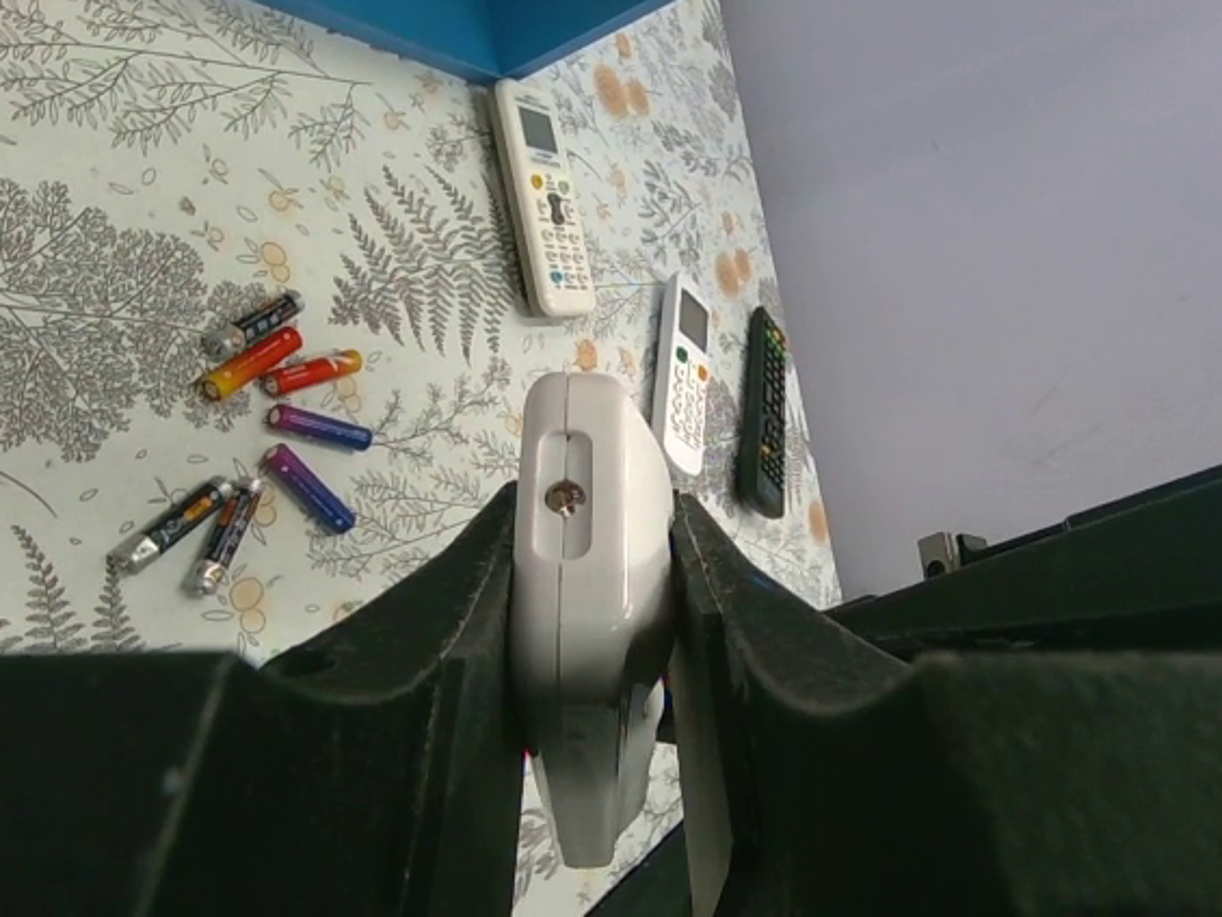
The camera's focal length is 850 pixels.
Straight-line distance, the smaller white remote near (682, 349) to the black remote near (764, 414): 0.130 meters.
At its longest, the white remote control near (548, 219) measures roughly 0.132 meters.
